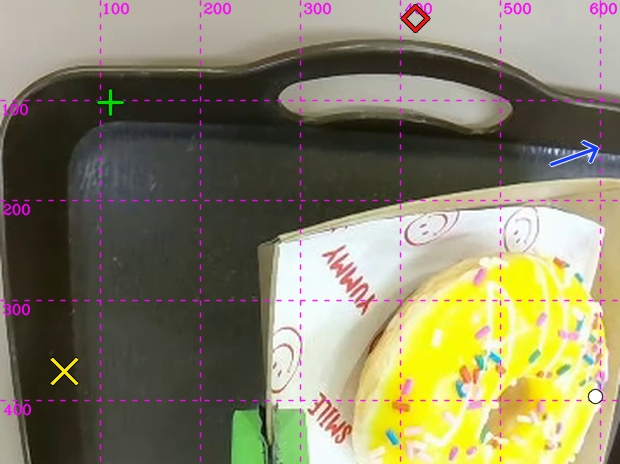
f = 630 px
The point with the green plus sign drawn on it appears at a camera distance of 22.1 centimeters.
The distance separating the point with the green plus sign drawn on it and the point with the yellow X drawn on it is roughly 11.5 centimeters.
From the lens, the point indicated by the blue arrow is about 23.3 centimeters away.
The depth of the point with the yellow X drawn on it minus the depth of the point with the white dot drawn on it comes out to 6.4 centimeters.
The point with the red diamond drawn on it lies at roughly 22.9 centimeters from the camera.
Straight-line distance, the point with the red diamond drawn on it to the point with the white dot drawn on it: 15.1 centimeters.
